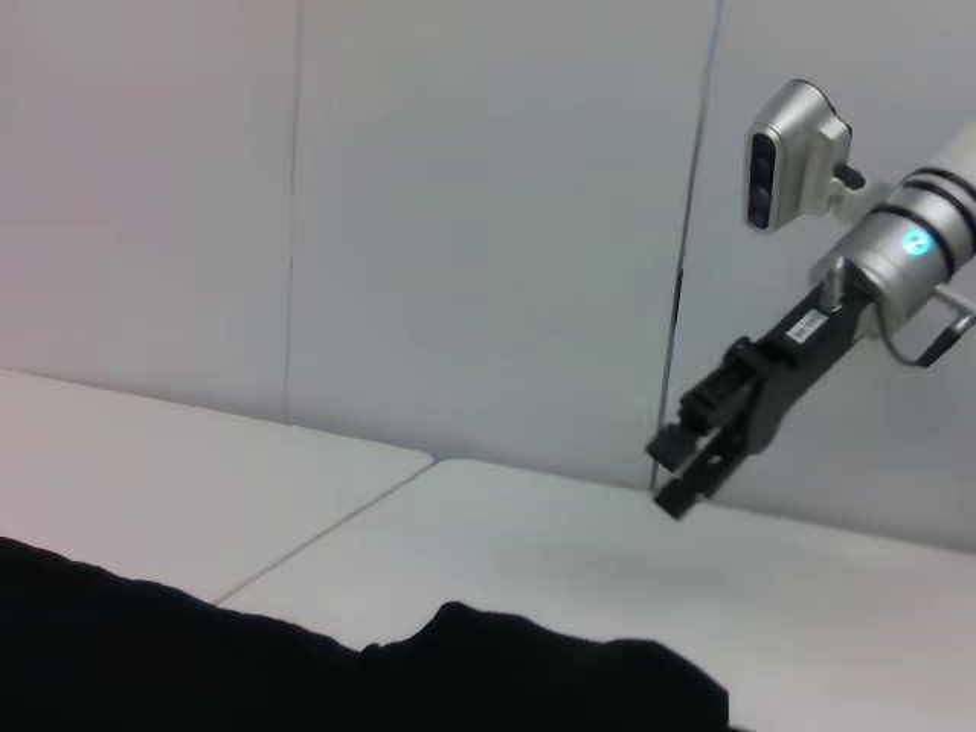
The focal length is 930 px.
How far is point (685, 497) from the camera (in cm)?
57.6
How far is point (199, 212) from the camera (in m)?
0.950
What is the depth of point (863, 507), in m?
0.797
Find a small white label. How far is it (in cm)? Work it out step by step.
Location: (815, 319)
Edge pixels: (793, 339), (820, 312)
Apparent size = √((820 − 793)² + (339 − 312)²) = 38 px
Physical size ≈ 2.4 cm
Depth = focal length × physical size ÷ apparent size = 930 × 2.4 ÷ 38 = 58.7 cm
